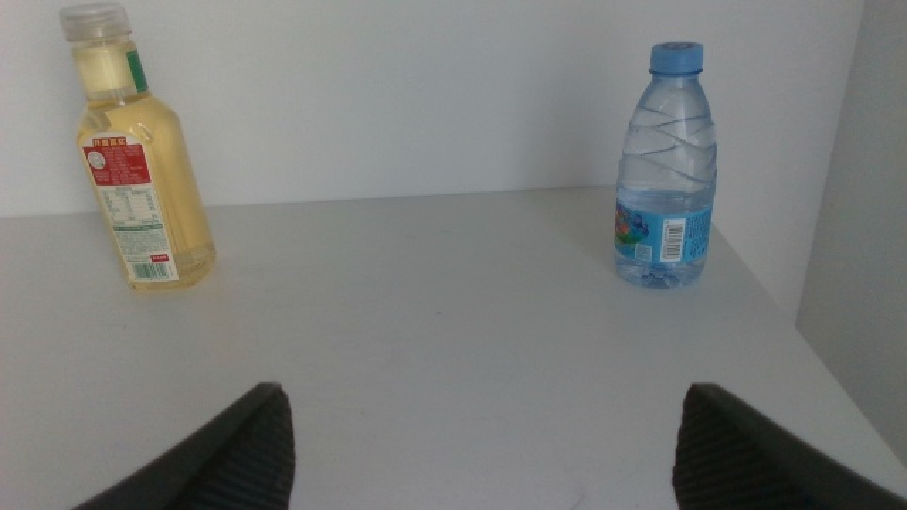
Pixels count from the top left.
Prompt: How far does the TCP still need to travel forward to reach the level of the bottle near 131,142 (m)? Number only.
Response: 0.341

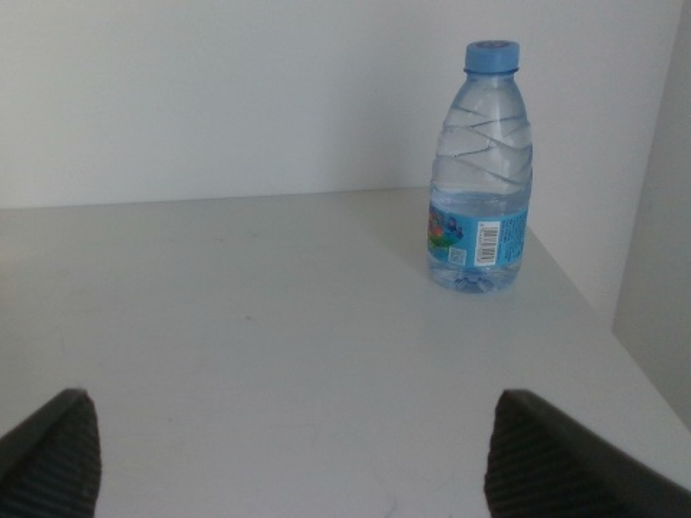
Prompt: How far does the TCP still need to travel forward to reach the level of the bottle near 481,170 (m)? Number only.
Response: 0.315

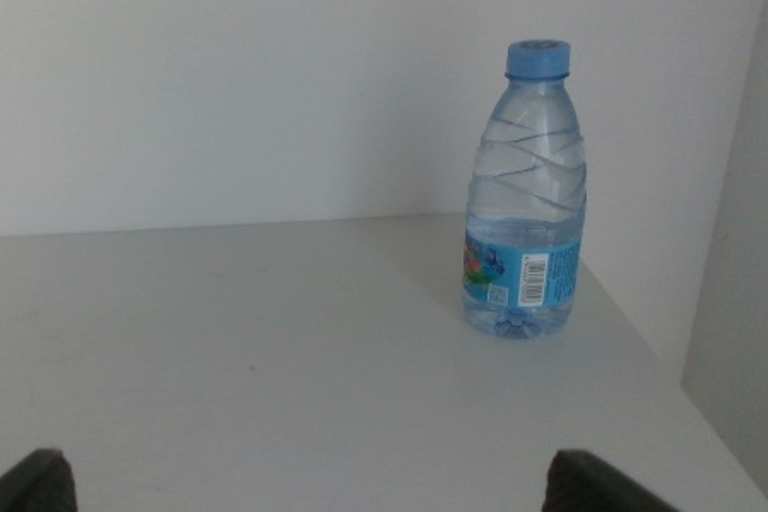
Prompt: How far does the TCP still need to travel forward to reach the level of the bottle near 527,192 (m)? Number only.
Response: 0.316

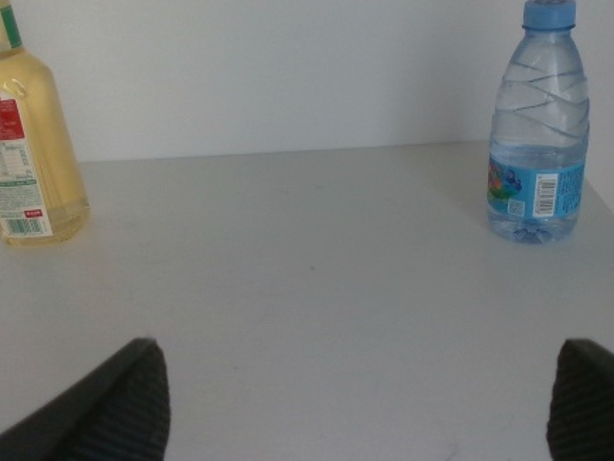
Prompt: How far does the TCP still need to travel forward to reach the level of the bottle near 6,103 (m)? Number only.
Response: 0.342

